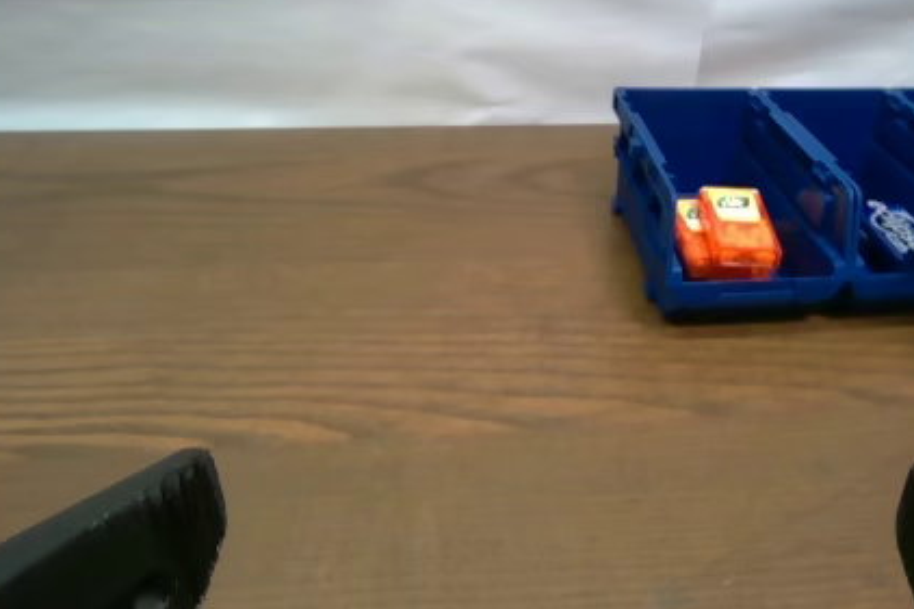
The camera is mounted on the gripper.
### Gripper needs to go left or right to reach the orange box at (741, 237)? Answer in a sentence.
In the photo, the orange box at (741, 237) is found to the right of the gripper.

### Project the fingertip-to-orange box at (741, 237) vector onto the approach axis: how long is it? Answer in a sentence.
Counting only the direction the gripper points, the orange box at (741, 237) is ahead of the jaw tips by 281mm.

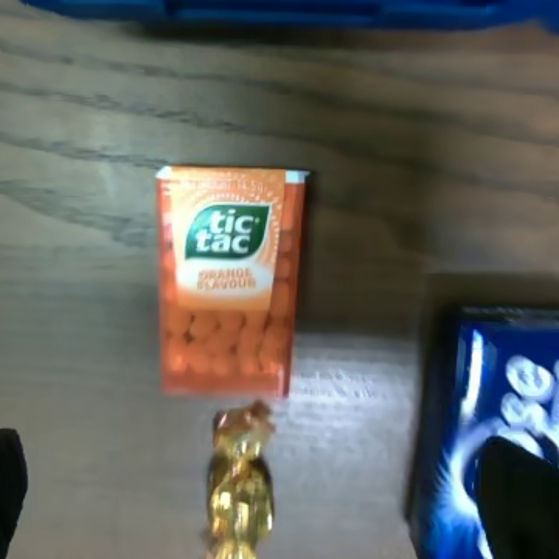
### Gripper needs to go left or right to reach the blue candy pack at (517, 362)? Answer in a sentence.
In the photo, the blue candy pack at (517, 362) is found to the right of the gripper.

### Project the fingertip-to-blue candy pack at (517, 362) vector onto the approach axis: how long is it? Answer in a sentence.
Counting only the direction the gripper points, the blue candy pack at (517, 362) is ahead of the jaw tips by 41mm.

